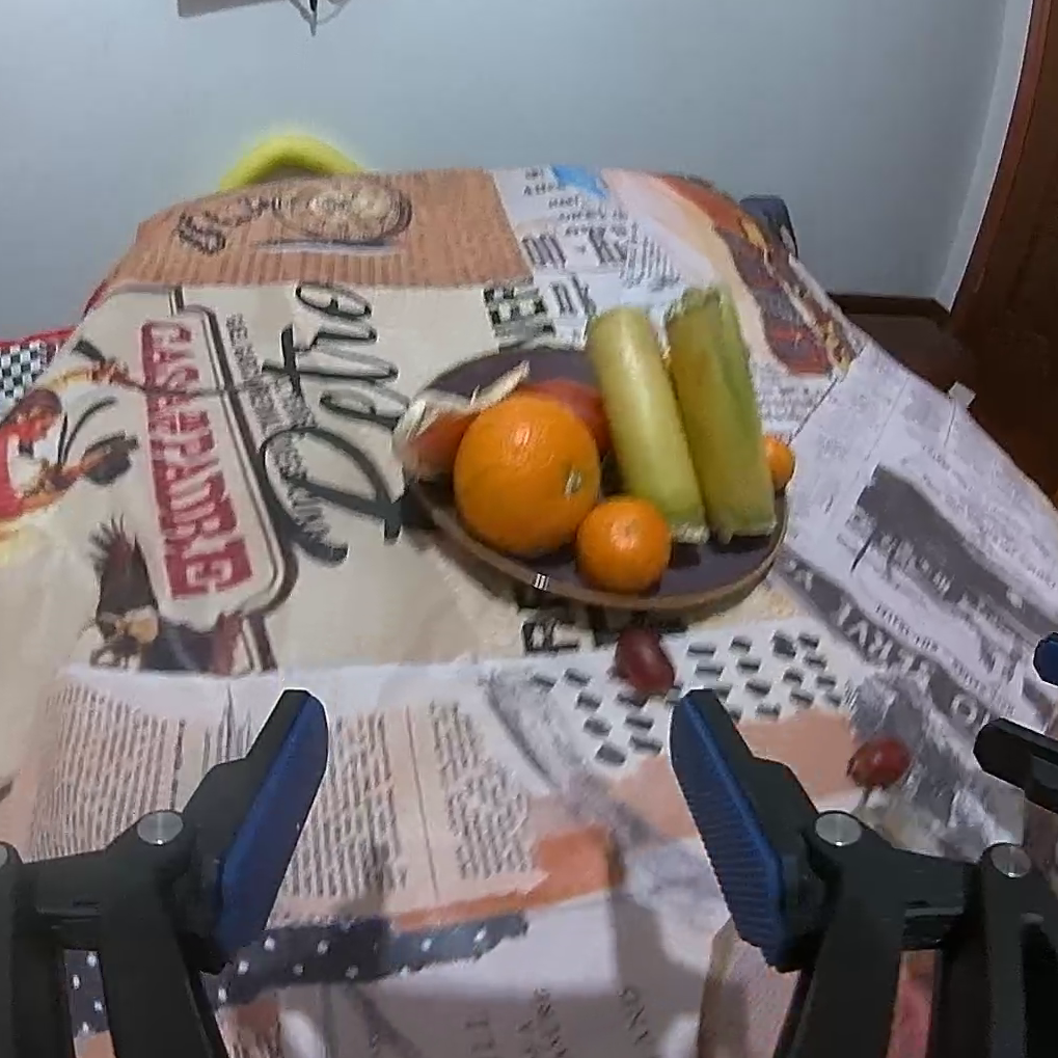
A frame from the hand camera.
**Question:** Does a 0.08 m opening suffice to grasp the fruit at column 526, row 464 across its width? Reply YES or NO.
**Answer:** YES.

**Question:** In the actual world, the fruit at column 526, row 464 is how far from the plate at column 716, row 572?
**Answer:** 0.102 m.

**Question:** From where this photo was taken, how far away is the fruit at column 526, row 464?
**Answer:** 0.236 m.

